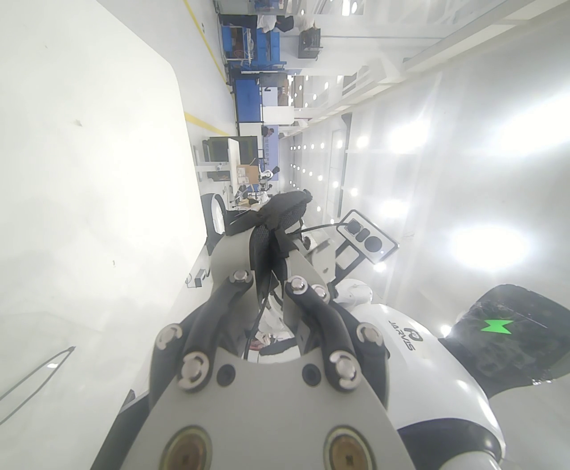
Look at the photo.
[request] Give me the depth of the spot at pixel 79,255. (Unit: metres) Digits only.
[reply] 0.265
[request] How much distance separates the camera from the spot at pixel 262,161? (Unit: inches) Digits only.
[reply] 231.5
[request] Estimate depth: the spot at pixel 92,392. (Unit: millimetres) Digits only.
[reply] 271
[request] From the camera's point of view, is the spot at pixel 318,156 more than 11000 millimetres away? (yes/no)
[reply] No
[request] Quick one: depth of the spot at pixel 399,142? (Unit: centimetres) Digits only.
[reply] 460.9
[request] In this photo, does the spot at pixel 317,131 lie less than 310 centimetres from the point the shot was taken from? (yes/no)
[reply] No
